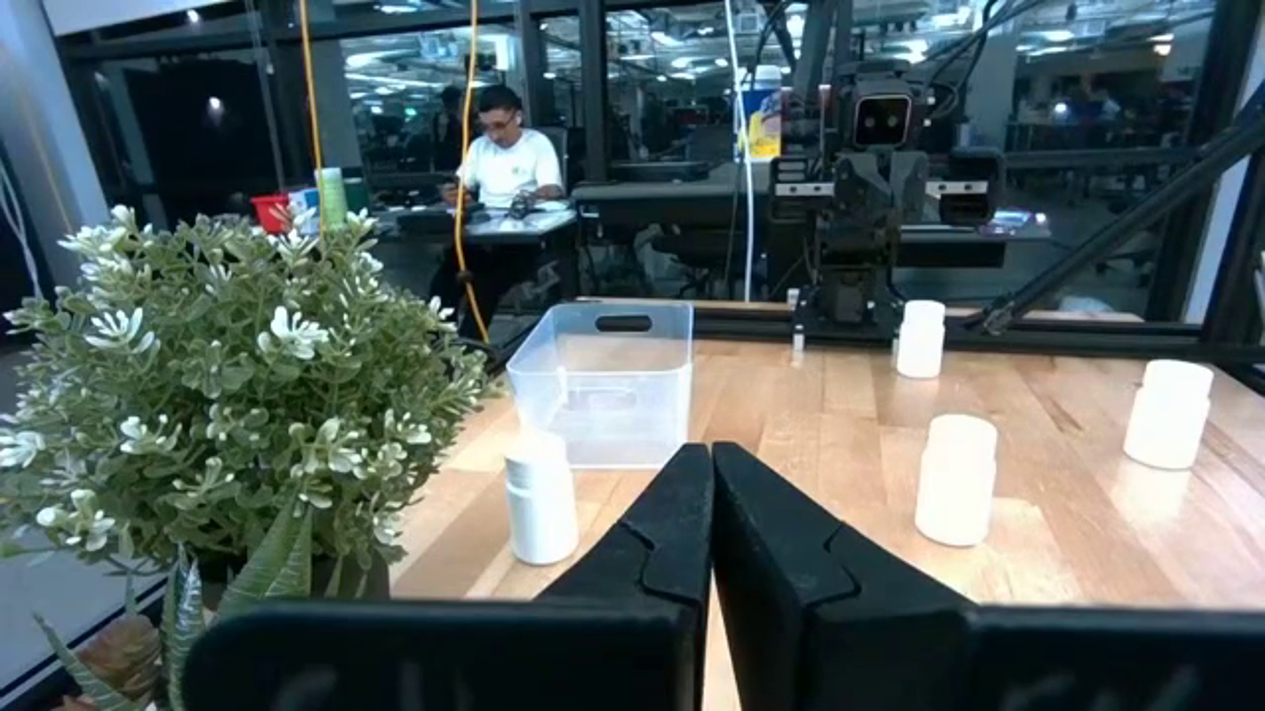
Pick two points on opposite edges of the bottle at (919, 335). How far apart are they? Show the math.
Real size: about 7.6 cm
Endpoints: (919, 301), (919, 378)
Apparent size = 378 - 301 = 77 px
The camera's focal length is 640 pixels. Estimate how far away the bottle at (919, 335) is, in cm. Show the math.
Distance = focal length * real size / apparent size = 640 * 7.6 / 77 = 63.2 cm
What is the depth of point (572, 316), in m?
0.658
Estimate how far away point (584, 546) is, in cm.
40.0
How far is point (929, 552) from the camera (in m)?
0.379
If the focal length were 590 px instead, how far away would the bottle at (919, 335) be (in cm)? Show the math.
Distance = focal length * real size / apparent size = 590 * 7.6 / 77 = 58.2 cm
